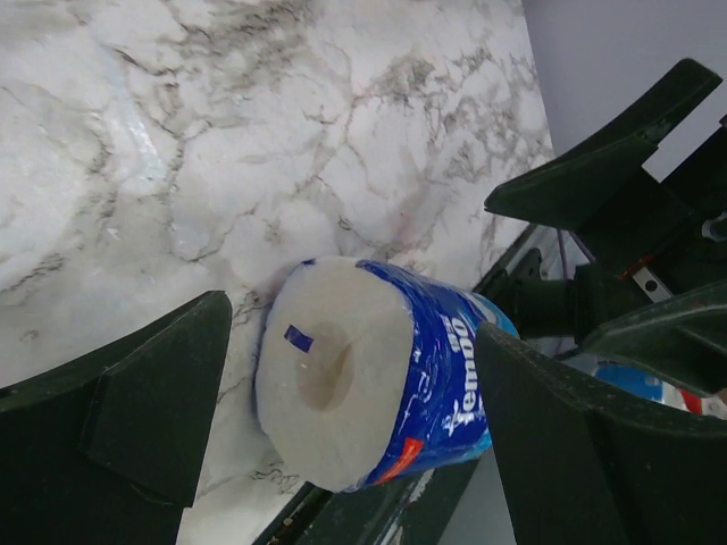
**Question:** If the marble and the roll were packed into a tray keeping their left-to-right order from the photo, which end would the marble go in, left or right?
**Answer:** left

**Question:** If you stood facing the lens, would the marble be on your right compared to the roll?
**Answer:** yes

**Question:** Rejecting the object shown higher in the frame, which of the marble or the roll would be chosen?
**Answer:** the roll

